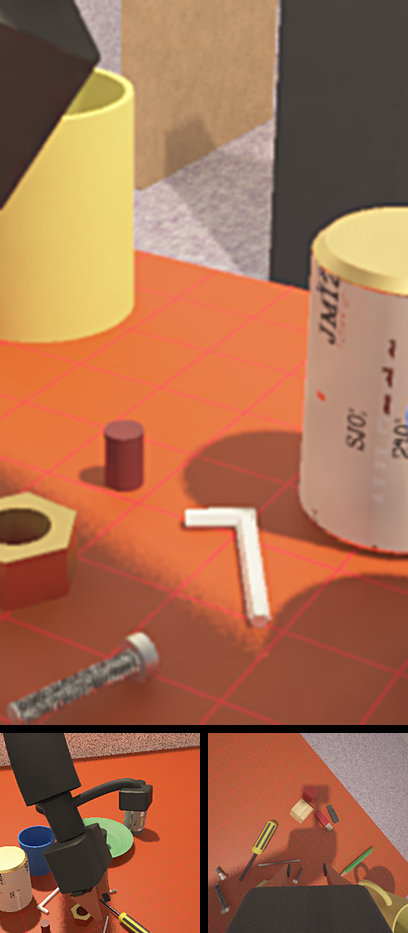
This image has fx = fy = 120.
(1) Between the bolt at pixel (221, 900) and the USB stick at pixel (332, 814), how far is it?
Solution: 27.3 cm
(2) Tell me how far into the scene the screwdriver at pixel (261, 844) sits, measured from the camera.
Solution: Maybe 22.9 cm.
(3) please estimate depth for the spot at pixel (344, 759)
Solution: Close to 140.2 cm.
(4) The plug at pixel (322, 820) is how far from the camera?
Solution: It's roughly 27.8 cm from the lens.
